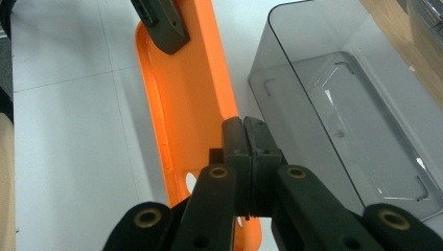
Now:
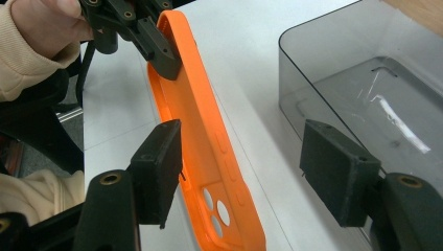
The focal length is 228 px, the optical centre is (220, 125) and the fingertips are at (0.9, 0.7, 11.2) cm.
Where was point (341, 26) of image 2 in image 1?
[321, 15]
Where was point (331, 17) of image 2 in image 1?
[318, 3]
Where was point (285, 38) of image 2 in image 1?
[275, 13]
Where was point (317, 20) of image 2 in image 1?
[305, 3]
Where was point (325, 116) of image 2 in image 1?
[292, 98]
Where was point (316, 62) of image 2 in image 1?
[291, 43]
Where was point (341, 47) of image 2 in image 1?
[316, 35]
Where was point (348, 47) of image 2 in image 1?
[322, 37]
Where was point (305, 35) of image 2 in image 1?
[291, 14]
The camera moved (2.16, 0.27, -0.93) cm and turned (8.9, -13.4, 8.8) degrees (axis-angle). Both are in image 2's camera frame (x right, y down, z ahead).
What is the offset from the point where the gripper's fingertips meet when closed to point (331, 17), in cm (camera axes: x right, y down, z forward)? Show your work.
In image 1: (318, 3)
Lens distortion: small
Without the rotation = (318, 3) rotated by (-8.9, 13.4, -8.8) degrees = (359, 16)
Shift in x = 359 - 331 = 28 px
Pixels from centre = 359 - 220 = 139 px
Depth = (focal length * move right - pixels from centre * move ahead) / shift = (228 * 2.16 - 139 * (-0.93)) / 28 = (492.48 - (-129.27)) / 28 = 621.75 / 28 = 22.2 cm
Right of the camera = (x - centre x) * depth / focal length = (331 - 220) * 22.2 / 228 = 10.8 cm
Down from the camera = (y - centre y) * depth / focal length = (17 - 125) * 22.2 / 228 = -10.5 cm
From the fingertips = (right, down, depth) - fingertips = (10.8, -10.5, 22.2) - (0.9, 0.7, 11.2) = (9.9, -11.2, 11.0) cm
Between the fingers? no
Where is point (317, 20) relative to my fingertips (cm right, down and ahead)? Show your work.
In image 1: (305, 3)
Lens distortion: small
Without the rotation = (305, 3) rotated by (-8.9, 13.4, -8.8) degrees = (344, 19)
Shift in x = 344 - 317 = 27 px
Pixels from centre = 344 - 220 = 124 px
Depth = (focal length * move right - pixels from centre * move ahead) / shift = (228 * 2.16 - 124 * (-0.93)) / 27 = (492.48 - (-115.32)) / 27 = 607.8 / 27 = 22.5 cm
Right of the camera = (x - centre x) * depth / focal length = (317 - 220) * 22.5 / 228 = 9.6 cm
Down from the camera = (y - centre y) * depth / focal length = (20 - 125) * 22.5 / 228 = -10.4 cm
From the fingertips = (right, down, depth) - fingertips = (9.6, -10.4, 22.5) - (0.9, 0.7, 11.2) = (8.7, -11.1, 11.3) cm
Between the fingers? no
